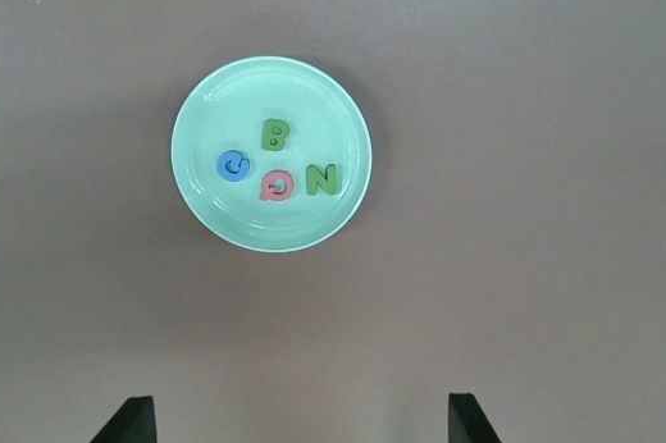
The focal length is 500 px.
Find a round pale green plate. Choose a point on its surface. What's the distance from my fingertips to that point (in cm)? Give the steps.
Where the fingertips would meet: at (301, 402), depth: about 16.4 cm
Round pale green plate: at (224, 114), depth: about 49.7 cm
Ahead = object depth - fingertip depth = 49.7 - 16.4 = 33.3 cm
Right of the fingertips: about -9.9 cm
Down from the fingertips: about -16.8 cm
Straight-line distance = sqrt(ahead^2 + right^2 + down^2) = sqrt(33.3^2 + (-9.9)^2 + (-16.8)^2) = 38.6 cm
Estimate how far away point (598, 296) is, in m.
0.577
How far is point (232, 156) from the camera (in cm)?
50.6
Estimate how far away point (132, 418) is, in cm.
13.2
